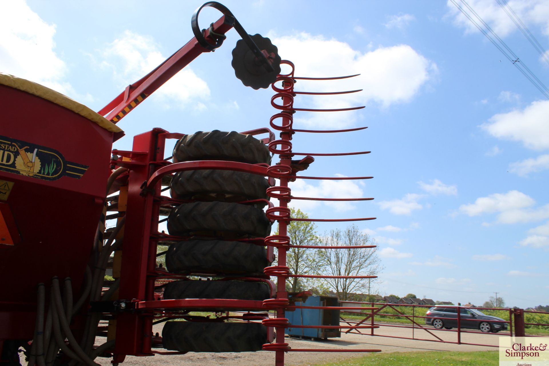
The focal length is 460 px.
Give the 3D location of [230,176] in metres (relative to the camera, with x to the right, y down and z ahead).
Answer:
(-0.35, -0.05, 3.63)

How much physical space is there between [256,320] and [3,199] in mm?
2123

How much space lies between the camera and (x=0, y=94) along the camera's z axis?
9.49 ft

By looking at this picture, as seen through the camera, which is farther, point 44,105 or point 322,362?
point 322,362

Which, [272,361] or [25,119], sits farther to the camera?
[272,361]

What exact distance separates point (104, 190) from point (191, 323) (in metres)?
1.18

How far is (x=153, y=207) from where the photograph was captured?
12.4 ft

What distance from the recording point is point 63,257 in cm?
339

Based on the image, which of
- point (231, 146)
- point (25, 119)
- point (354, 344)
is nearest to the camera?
point (25, 119)

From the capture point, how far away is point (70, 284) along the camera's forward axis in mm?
3455

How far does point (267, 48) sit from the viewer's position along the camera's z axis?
3875 millimetres

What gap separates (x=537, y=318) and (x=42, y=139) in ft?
94.4

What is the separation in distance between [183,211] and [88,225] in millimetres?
702

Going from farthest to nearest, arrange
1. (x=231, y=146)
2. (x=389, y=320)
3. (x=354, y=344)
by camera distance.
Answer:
(x=389, y=320) > (x=354, y=344) > (x=231, y=146)

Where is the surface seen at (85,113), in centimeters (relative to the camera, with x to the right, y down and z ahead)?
(-134, -50, 324)

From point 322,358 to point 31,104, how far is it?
8319mm

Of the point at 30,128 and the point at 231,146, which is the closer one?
the point at 30,128

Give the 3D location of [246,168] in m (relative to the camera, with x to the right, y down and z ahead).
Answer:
(-0.21, -0.10, 3.36)

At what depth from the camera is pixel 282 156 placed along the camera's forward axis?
376cm

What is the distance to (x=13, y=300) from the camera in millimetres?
3260

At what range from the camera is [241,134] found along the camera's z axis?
12.3ft

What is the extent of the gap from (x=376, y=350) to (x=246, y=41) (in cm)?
262

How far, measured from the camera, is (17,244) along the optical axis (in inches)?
122
